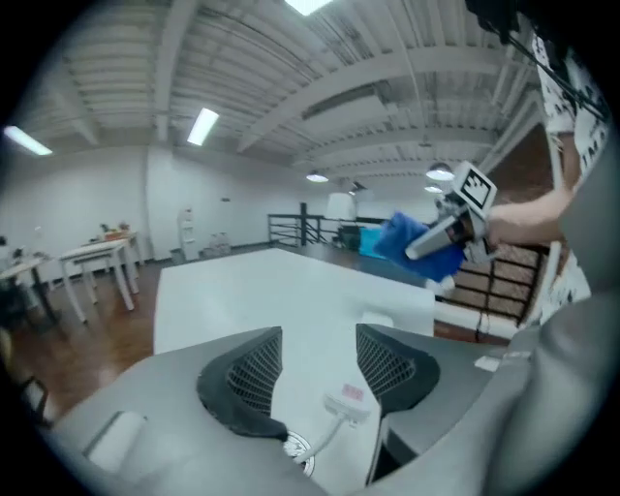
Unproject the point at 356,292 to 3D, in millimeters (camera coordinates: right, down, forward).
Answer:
(120, 121, 394)

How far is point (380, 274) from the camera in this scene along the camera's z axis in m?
0.52

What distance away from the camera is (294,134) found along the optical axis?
2821mm

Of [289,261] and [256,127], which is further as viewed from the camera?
[256,127]

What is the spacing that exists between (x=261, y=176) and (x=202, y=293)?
3.99m

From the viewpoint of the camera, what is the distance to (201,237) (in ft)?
9.22

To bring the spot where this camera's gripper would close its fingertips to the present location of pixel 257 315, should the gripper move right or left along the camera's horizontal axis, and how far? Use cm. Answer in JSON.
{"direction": "left", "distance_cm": 12.5}

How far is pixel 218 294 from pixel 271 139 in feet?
12.96

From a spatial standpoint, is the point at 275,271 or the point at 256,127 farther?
the point at 256,127

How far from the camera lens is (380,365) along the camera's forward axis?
72 millimetres

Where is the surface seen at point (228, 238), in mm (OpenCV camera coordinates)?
(-2035, -253, 3191)

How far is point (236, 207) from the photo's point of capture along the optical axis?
10.767 feet

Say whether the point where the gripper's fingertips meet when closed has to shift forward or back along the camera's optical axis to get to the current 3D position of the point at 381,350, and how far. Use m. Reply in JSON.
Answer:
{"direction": "back", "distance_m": 0.036}

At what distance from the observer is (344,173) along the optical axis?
4.56 meters

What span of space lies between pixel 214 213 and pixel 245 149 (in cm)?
182.1

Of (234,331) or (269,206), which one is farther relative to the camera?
(269,206)

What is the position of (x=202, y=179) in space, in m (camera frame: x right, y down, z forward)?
(-2.467, -1.560, 2.623)

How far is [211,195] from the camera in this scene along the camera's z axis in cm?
283.2

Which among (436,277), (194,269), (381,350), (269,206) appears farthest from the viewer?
(269,206)

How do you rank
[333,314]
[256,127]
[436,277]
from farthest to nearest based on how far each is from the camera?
[256,127]
[333,314]
[436,277]

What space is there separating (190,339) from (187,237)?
332.7cm

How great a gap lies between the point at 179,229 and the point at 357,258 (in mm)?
3469

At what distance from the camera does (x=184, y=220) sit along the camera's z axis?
238.1 cm

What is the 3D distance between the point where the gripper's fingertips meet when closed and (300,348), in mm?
147

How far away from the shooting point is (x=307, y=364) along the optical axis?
0.587 feet

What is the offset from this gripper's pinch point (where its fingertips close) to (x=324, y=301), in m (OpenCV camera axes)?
(0.018, 0.075, 0.234)

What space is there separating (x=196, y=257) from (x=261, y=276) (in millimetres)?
3247
